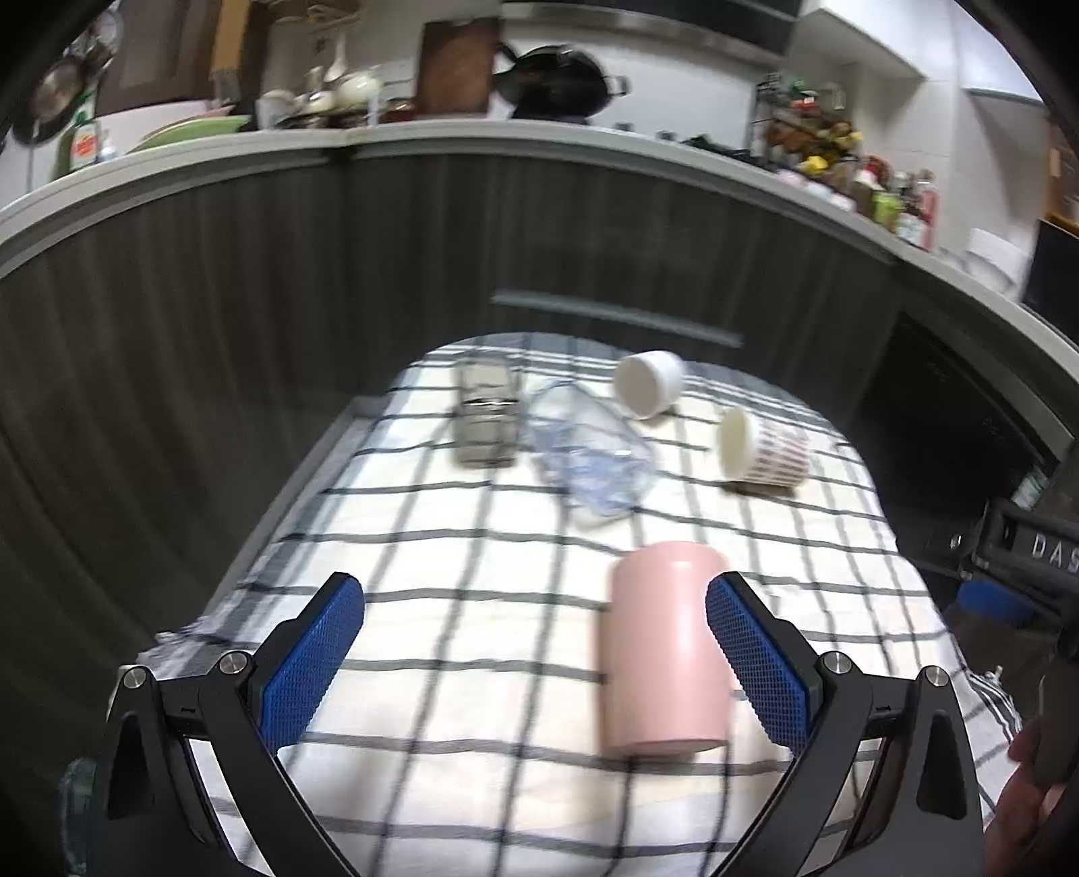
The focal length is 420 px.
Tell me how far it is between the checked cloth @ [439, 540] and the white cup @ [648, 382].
Close to 25.8 cm.
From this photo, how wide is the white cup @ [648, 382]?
It measures about 8.0 cm.
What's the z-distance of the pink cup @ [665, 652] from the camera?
I'd say 17.5 cm.
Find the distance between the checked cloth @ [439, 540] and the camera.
28.7 cm or so.
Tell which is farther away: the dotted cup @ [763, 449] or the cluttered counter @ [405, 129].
The cluttered counter, it's more distant.
